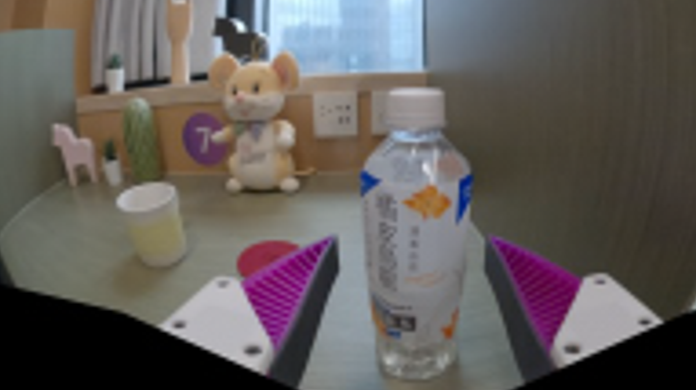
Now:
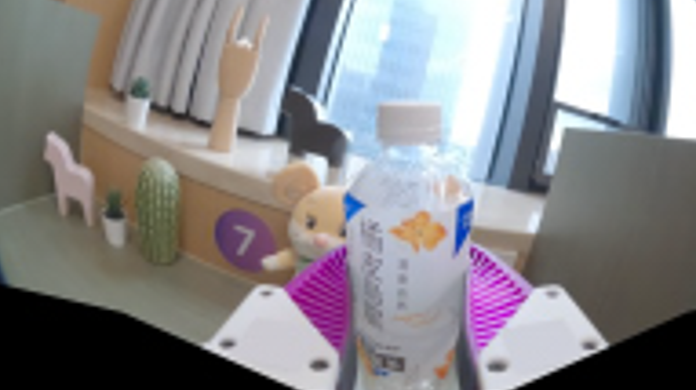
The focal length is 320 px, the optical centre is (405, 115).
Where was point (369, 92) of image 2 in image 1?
[300, 18]
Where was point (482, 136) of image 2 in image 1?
[410, 30]
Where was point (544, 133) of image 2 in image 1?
hidden
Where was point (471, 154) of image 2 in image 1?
[404, 48]
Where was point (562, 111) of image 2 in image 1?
out of view
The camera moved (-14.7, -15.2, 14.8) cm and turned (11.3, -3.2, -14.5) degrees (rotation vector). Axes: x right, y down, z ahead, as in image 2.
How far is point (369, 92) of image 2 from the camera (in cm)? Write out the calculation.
Same point in image 1: (300, 18)
Lens distortion: too large to triangulate
Depth ≈ 112.5 cm
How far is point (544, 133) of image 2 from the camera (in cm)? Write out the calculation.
Same point in image 1: hidden, so can't triangulate
Depth ≈ 107.0 cm
